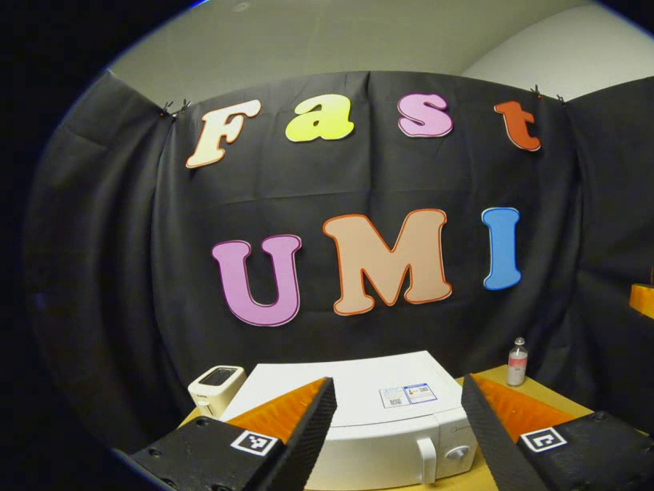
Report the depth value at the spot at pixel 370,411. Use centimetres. Approx. 28.2 centimetres
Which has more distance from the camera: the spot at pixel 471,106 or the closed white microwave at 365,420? The spot at pixel 471,106
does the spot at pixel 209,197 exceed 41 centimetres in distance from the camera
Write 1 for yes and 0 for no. 1
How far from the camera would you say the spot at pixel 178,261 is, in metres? Approx. 0.751 metres
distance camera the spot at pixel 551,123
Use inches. Approx. 25.4 inches
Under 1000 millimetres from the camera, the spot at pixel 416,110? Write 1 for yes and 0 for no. 1
